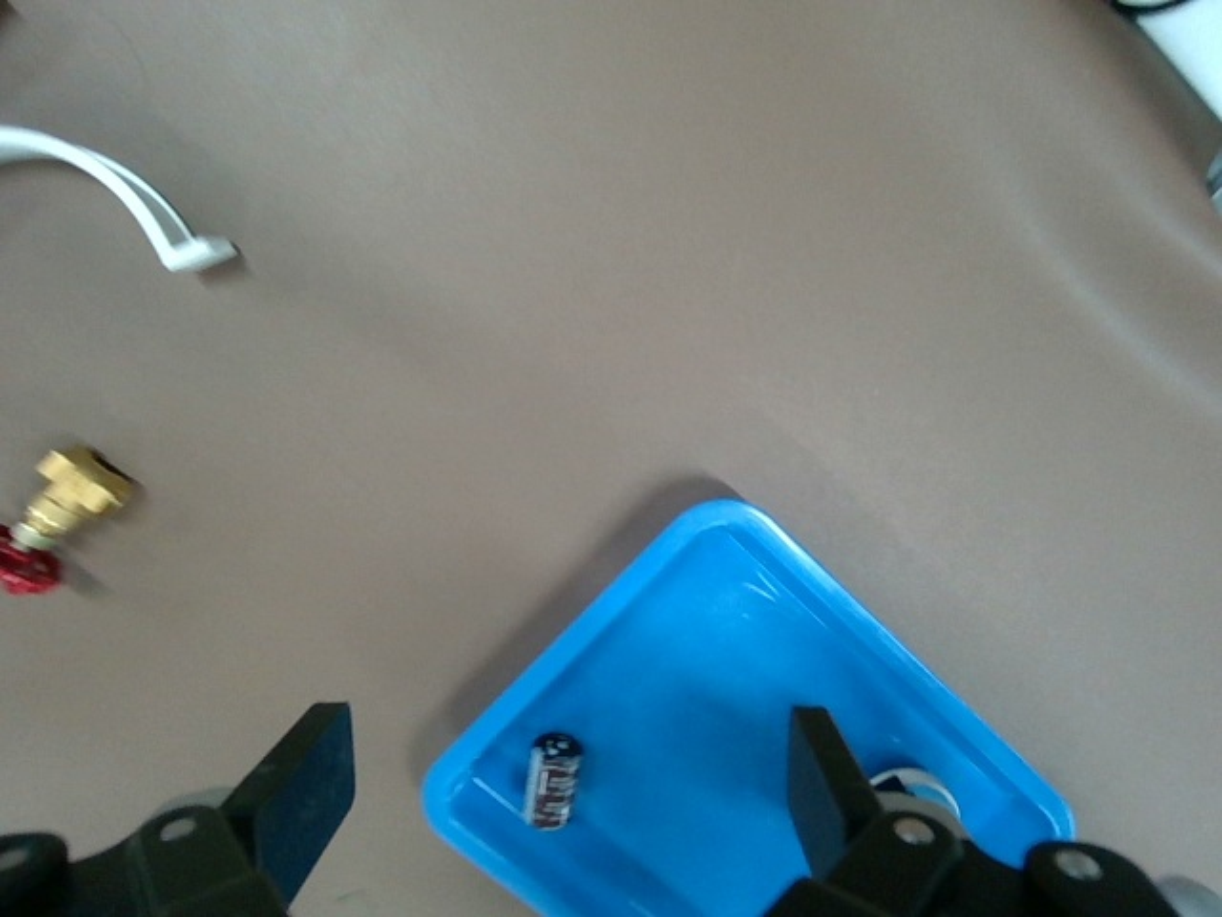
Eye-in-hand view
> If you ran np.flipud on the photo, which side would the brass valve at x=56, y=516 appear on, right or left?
left
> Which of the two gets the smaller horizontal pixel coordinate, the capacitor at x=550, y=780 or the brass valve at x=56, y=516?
the brass valve
